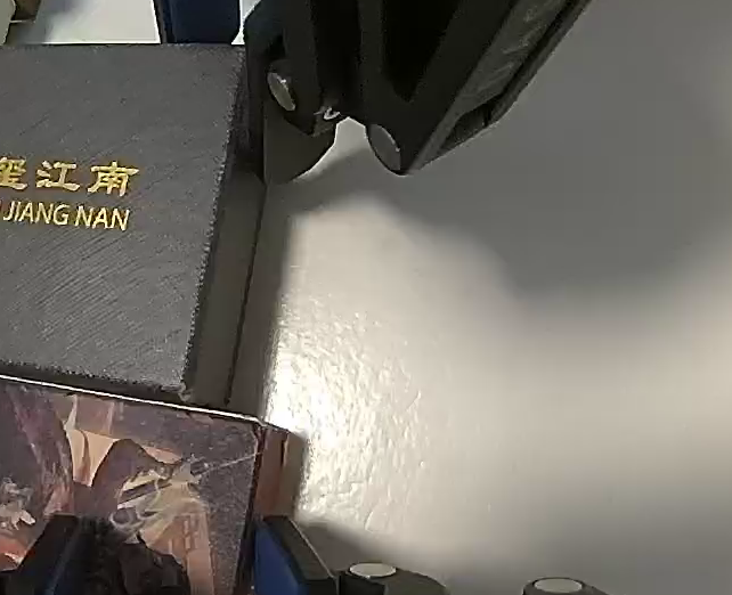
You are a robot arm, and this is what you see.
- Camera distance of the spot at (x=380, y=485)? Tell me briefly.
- Looks like 6.8 in.
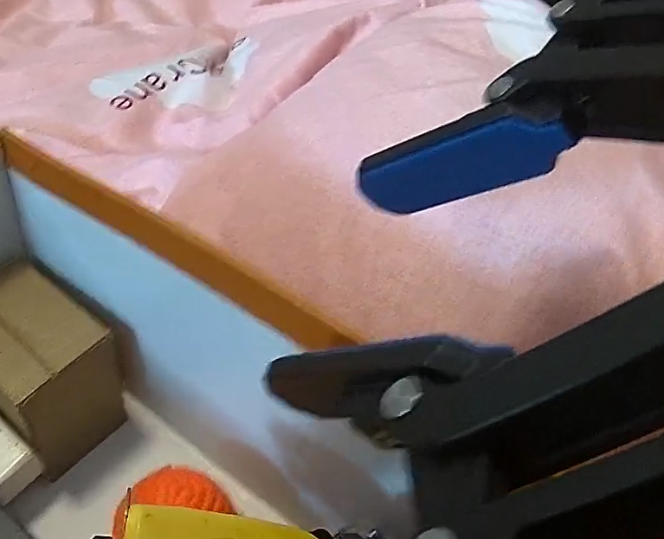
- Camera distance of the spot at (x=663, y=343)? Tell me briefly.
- Looks like 2.9 in.
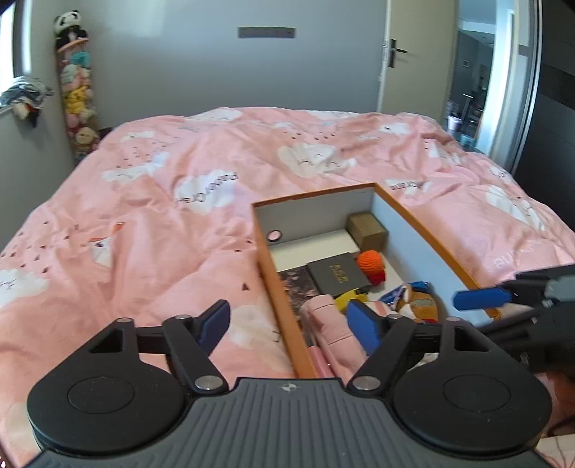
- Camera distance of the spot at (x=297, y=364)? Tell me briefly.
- Looks like 10.6 in.
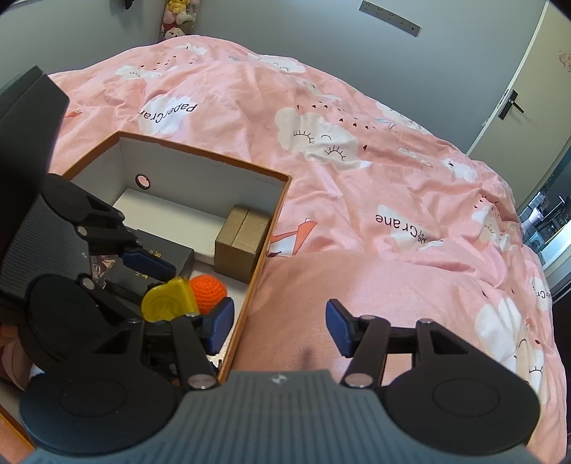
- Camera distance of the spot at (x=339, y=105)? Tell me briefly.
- Looks like 28.7 in.
